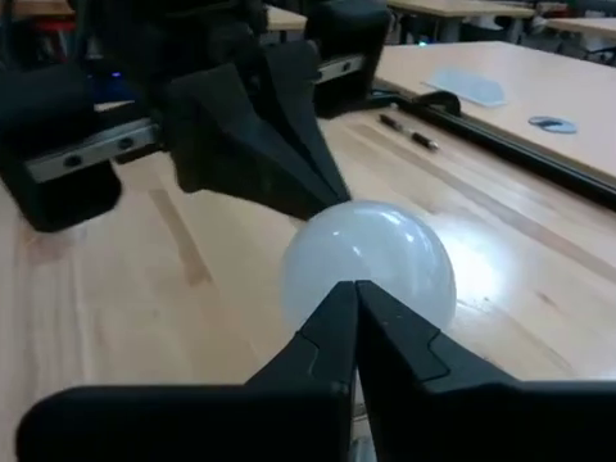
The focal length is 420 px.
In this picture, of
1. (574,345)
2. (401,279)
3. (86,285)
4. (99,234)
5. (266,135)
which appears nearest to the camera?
(401,279)

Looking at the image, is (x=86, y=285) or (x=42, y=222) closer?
(x=42, y=222)

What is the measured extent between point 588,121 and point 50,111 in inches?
31.49

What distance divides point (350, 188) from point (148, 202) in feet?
0.708

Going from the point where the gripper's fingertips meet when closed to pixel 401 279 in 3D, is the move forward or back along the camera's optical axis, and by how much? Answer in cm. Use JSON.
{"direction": "forward", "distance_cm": 1.8}

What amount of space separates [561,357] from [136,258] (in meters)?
0.333

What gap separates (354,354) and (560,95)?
956 millimetres

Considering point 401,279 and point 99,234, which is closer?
point 401,279

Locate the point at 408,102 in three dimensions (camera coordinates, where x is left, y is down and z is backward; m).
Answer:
(-0.172, -0.219, -0.699)

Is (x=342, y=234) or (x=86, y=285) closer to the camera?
(x=342, y=234)

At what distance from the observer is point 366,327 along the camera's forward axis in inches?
3.38

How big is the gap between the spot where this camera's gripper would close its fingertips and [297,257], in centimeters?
3.9

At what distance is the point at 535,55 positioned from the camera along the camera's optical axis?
1.184 m

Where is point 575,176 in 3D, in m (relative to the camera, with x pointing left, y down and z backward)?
(-0.319, -0.065, -0.479)

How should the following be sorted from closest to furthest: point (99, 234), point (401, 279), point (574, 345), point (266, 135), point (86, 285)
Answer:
point (401, 279) → point (266, 135) → point (574, 345) → point (86, 285) → point (99, 234)

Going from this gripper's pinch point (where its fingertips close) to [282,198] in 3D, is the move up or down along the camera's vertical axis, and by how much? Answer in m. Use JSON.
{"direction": "up", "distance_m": 0.031}

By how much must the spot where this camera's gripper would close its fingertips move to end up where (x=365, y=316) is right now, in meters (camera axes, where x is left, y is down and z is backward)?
(0.004, 0.000, 0.022)

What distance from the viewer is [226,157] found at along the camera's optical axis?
0.173m

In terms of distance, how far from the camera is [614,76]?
0.991 metres

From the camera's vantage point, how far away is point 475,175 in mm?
509

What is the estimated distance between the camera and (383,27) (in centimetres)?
21.2

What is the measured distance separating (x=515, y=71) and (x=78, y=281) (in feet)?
3.421

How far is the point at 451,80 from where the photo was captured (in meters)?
0.798

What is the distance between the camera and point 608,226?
415mm

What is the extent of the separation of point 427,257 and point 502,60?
1169mm

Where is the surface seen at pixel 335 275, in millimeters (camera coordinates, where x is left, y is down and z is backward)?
(-9, 14, -130)

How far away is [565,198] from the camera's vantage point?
0.464 meters
